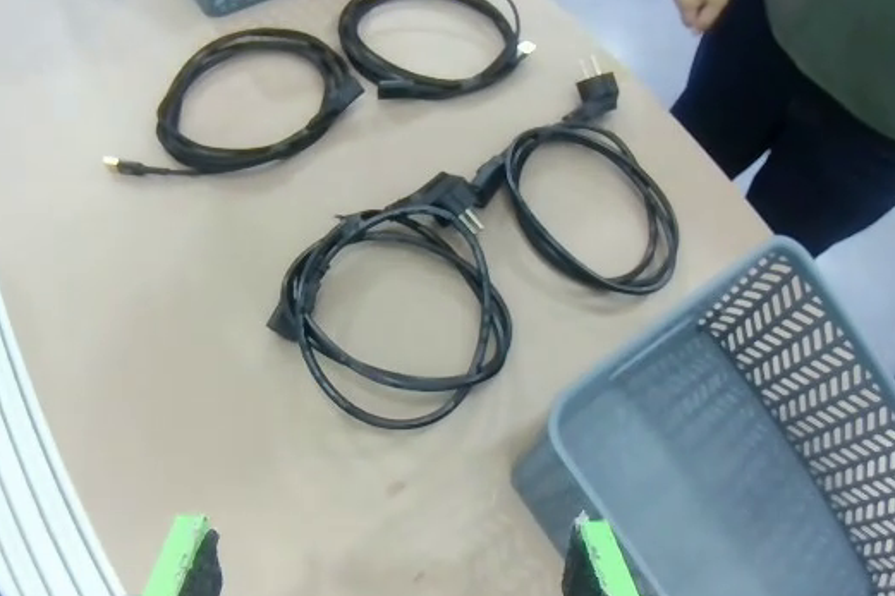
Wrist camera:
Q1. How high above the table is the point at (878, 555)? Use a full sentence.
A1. Measured up from the table, the point at (878, 555) is at 2.3 cm.

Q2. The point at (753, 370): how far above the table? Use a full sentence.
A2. Measured up from the table, the point at (753, 370) is at 1.8 cm.

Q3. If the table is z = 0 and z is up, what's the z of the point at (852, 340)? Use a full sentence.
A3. Measured up from the table, the point at (852, 340) is at 11.5 cm.

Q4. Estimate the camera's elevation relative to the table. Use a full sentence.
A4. The lens's height over the table is 40.4 cm.

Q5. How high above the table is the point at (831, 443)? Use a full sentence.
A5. Measured up from the table, the point at (831, 443) is at 4.2 cm.

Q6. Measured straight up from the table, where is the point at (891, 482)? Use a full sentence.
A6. The point at (891, 482) is 7.6 cm above the table.

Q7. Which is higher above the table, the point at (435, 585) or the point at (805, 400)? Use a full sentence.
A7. Of the point at (435, 585) and the point at (805, 400), the point at (805, 400) is higher.

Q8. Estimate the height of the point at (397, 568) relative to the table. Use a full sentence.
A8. The point at (397, 568) is 0.0 cm above the table.

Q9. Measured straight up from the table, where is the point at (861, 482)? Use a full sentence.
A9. Relative to the table, the height of the point at (861, 482) is 4.8 cm.

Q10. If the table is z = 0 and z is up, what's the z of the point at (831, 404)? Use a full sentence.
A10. The point at (831, 404) is 6.5 cm above the table.

